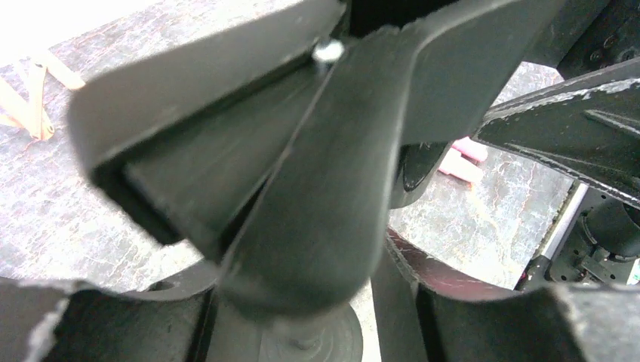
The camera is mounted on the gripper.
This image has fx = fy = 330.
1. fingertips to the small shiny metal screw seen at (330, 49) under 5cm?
No.
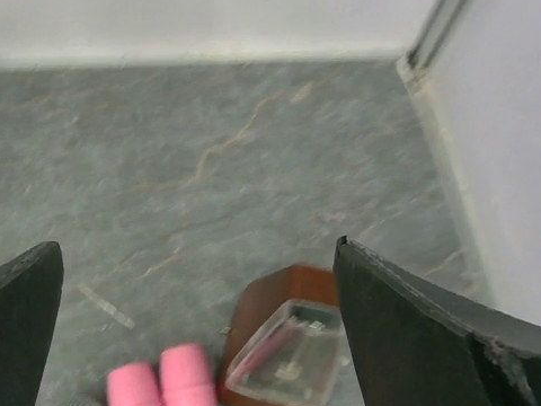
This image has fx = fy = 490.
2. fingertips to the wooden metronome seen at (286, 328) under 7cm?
No.
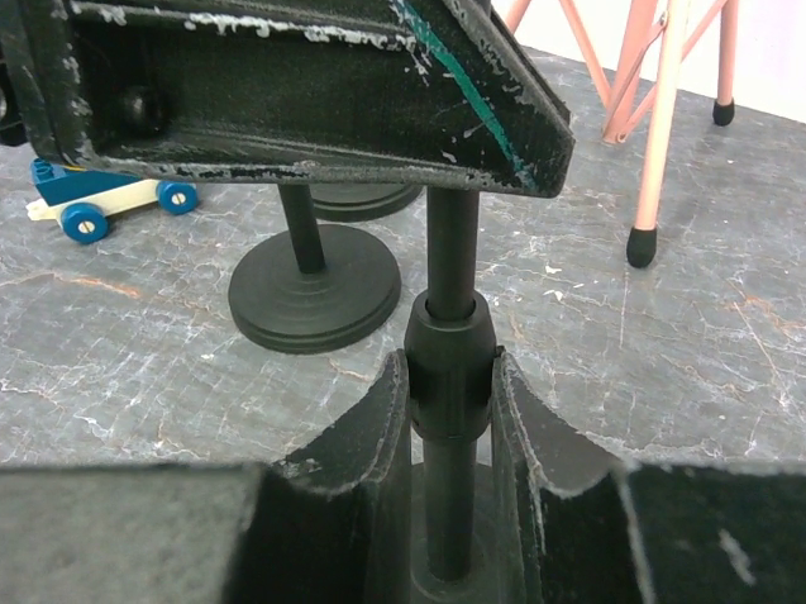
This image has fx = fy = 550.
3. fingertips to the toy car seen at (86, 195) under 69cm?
Yes.
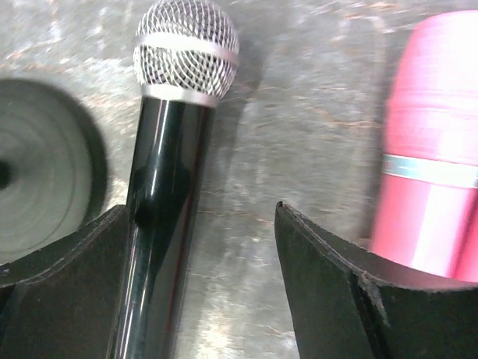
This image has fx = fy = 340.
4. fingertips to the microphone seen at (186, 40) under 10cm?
Yes.
